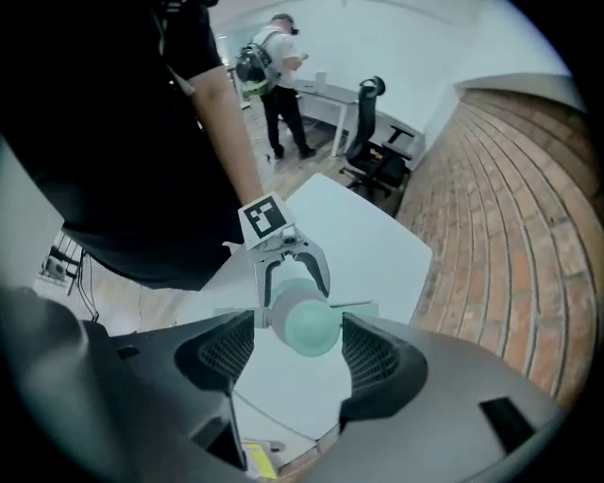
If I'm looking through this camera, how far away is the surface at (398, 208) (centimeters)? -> 134.6cm
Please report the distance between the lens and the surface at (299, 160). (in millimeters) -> 1759mm
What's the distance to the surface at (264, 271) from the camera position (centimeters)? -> 24.0cm
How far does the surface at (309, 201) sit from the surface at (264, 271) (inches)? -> 14.8in
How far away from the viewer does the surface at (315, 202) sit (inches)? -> 20.9in
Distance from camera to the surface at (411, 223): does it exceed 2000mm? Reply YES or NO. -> NO
